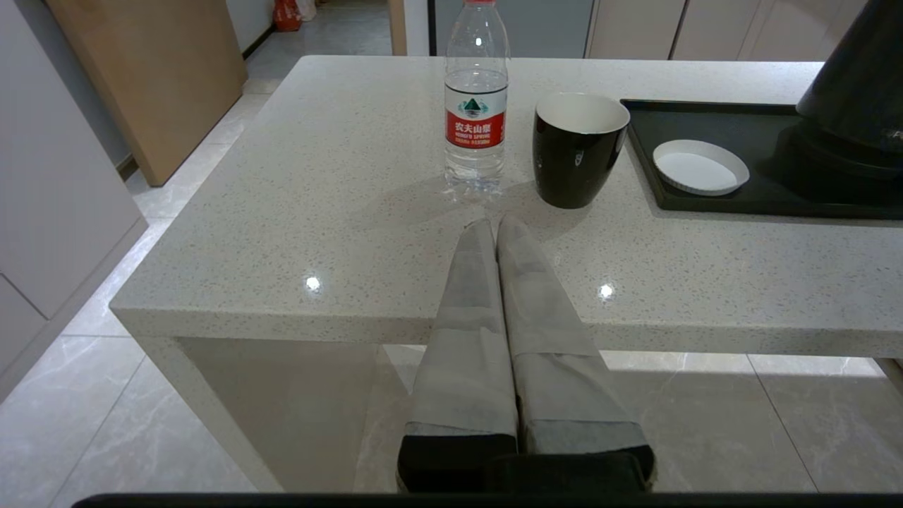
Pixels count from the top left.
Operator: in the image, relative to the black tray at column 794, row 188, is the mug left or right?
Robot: left
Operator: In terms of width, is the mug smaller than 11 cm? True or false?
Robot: true
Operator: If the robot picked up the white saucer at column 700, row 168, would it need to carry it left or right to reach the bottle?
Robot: left
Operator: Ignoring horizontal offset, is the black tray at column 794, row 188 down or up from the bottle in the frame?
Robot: down
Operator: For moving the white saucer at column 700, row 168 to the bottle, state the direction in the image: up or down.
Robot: up
